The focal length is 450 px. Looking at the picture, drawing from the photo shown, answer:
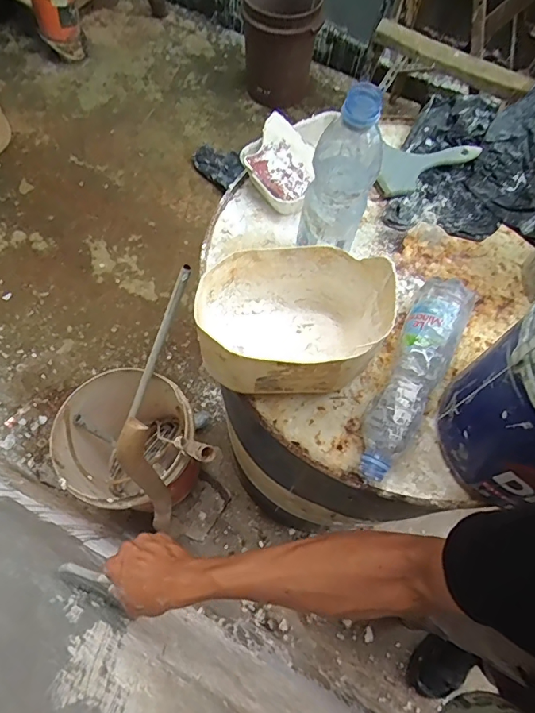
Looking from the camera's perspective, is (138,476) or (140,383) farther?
(140,383)

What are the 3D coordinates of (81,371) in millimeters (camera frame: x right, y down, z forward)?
(-626, 49, 1514)

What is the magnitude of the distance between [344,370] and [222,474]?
1046mm

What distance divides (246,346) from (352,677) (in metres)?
0.997

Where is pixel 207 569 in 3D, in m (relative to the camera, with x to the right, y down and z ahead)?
(-0.061, 0.217, 0.457)

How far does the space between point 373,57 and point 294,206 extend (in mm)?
1039

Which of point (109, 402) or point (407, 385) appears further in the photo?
point (109, 402)

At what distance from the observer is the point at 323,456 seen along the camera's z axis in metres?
0.502

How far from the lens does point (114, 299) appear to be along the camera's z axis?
64.25 inches

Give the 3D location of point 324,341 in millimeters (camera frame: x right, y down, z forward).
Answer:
(68, -18, 538)

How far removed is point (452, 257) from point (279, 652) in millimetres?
862

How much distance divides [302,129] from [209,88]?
175.9 cm

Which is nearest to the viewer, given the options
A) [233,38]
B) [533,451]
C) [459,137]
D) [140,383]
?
[533,451]

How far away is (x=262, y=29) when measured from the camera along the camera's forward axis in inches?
67.72

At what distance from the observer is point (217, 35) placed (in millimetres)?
2243

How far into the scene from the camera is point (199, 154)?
1858mm

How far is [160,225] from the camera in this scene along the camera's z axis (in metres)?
1.759

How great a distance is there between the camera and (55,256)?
5.582ft

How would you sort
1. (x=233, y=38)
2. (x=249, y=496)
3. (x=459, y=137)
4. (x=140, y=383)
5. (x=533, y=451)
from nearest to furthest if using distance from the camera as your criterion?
(x=533, y=451), (x=459, y=137), (x=140, y=383), (x=249, y=496), (x=233, y=38)

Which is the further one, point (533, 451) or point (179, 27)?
point (179, 27)

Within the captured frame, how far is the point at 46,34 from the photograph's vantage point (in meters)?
2.016

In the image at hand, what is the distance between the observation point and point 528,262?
0.602 metres

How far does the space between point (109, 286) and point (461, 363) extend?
1.408 metres
